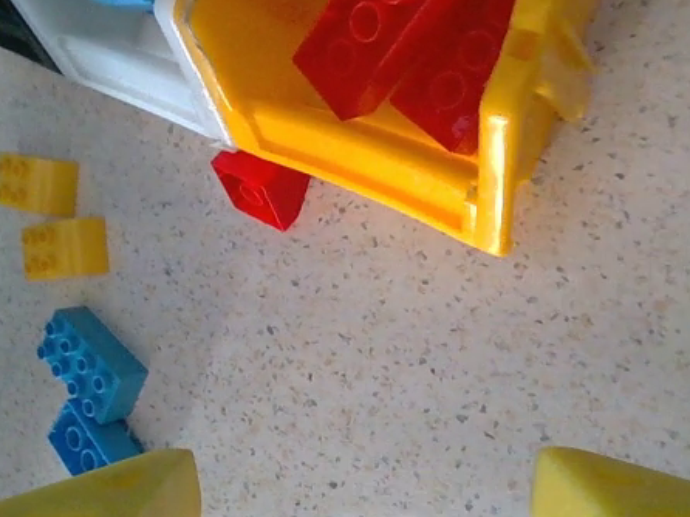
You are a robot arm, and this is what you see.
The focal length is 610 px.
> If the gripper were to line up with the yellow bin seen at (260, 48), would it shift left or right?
Left.
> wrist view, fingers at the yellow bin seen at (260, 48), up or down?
Up.
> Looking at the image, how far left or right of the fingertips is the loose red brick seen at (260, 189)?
Left by 4.2 centimetres.
